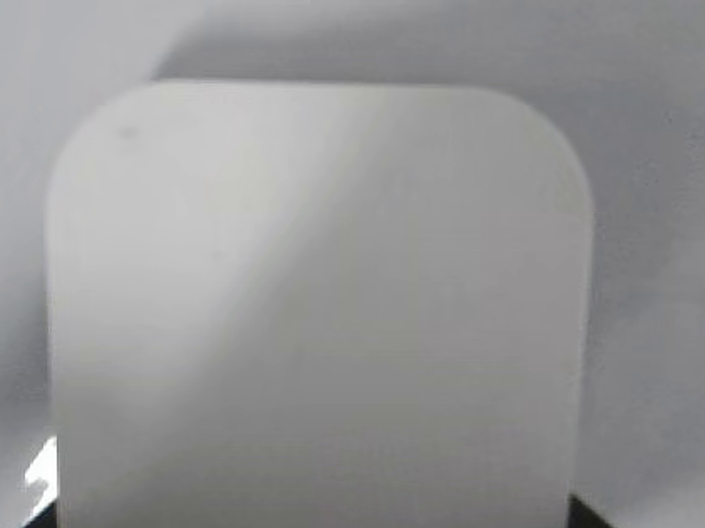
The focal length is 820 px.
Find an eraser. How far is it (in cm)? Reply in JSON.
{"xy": [318, 431], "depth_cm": 9.7}
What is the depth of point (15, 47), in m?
0.12
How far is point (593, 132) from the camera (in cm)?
12.3
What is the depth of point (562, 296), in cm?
9.6
